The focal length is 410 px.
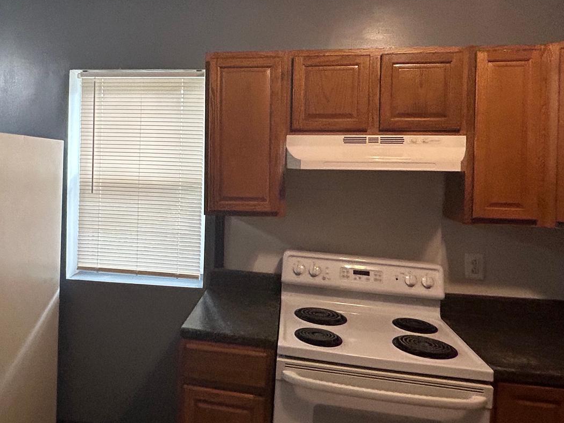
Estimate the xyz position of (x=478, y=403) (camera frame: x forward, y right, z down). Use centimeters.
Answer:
(152, 60, 60)

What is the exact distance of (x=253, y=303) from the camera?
199 centimetres

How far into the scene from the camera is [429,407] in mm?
1503

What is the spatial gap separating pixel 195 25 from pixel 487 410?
2.04 meters

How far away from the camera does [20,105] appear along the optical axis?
6.81 feet

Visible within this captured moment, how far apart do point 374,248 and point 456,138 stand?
0.65m

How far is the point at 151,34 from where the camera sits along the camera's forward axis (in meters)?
2.06

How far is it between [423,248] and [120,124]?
5.65 feet

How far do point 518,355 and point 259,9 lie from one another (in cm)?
185

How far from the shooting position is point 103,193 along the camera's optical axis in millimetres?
2218

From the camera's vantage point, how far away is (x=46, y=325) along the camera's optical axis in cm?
194

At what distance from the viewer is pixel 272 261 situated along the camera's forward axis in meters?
2.18

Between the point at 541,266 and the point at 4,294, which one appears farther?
the point at 541,266

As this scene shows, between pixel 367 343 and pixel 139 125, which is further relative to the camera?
pixel 139 125

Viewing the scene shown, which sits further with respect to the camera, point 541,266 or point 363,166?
point 541,266

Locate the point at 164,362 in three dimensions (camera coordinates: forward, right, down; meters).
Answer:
(2.23, -0.66, 0.80)

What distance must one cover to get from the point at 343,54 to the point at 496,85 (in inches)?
24.6

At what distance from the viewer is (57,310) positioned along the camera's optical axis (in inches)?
81.9

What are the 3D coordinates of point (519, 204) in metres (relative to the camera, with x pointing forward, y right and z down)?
(1.87, 0.93, -0.05)

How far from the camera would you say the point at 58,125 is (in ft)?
6.88

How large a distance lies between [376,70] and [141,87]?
4.07ft
